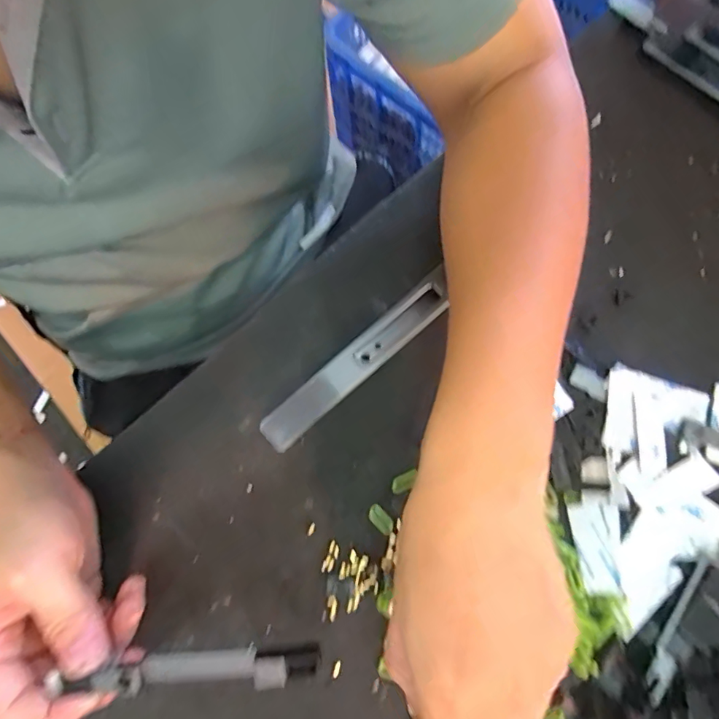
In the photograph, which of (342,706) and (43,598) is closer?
(43,598)

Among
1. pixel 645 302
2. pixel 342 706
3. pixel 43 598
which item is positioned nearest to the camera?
pixel 43 598

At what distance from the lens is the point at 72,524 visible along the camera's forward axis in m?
0.266

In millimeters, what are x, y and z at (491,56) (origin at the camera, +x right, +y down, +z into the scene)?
(70, -160, 246)

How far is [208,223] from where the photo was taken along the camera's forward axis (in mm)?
346

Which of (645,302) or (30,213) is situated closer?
(30,213)

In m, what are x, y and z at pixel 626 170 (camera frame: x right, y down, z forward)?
(0.206, -0.146, 0.359)

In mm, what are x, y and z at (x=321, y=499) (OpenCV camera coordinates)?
(-26, 95, 317)

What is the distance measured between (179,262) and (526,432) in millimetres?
278

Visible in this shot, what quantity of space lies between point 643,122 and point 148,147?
366 millimetres

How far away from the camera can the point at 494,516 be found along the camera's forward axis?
20.3cm

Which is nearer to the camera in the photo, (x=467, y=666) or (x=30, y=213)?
(x=467, y=666)

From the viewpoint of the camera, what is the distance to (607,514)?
0.294m

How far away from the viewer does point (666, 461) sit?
0.301 metres

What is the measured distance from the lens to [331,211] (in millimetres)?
466

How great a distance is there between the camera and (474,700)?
0.604 ft

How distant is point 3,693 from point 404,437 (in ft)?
0.836

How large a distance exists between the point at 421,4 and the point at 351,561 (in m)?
0.311

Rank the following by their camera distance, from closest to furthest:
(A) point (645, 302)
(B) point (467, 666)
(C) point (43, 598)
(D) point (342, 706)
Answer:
(B) point (467, 666) < (C) point (43, 598) < (D) point (342, 706) < (A) point (645, 302)

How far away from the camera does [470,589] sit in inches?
7.57

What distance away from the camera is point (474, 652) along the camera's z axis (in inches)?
7.21

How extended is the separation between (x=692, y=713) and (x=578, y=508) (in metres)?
0.122
